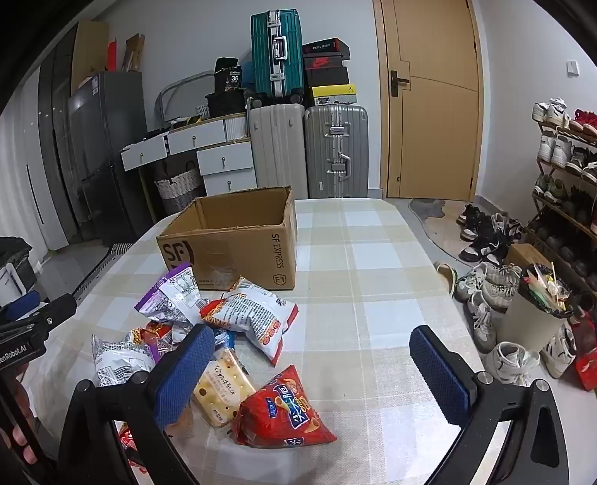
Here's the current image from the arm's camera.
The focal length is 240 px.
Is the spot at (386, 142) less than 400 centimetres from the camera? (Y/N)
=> Y.
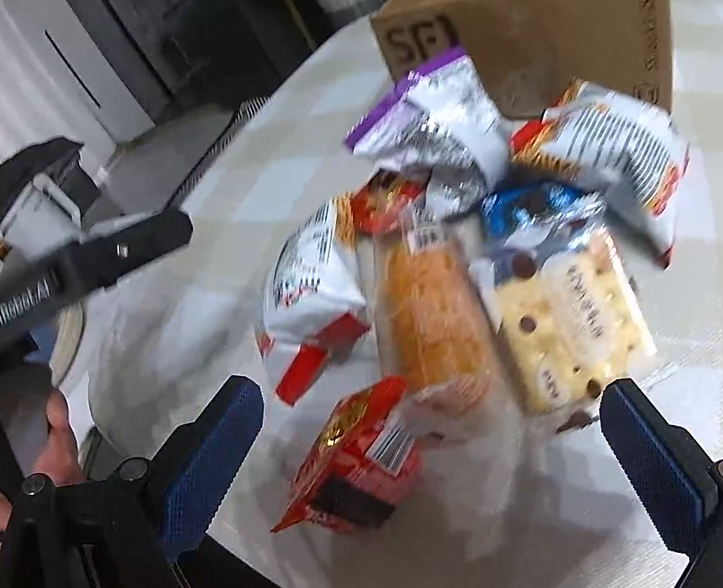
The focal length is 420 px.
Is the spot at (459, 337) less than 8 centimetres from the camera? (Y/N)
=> N.
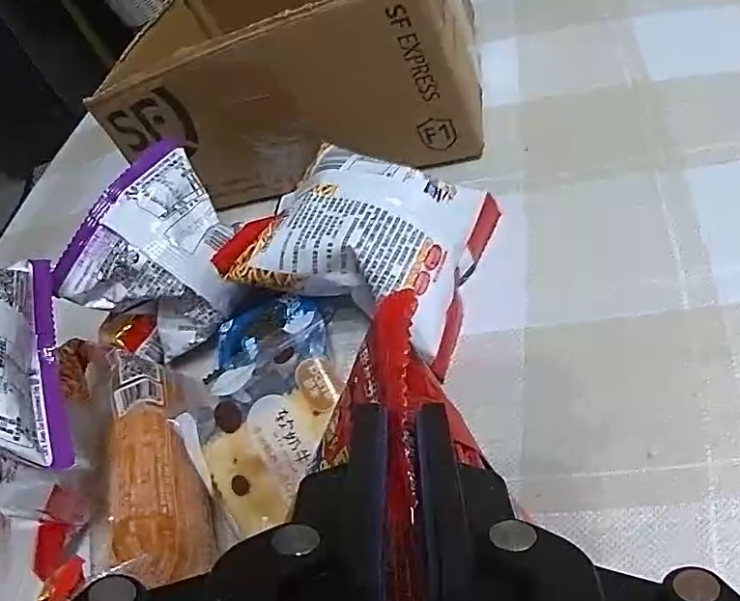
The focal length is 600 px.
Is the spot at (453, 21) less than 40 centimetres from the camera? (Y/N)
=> Y.
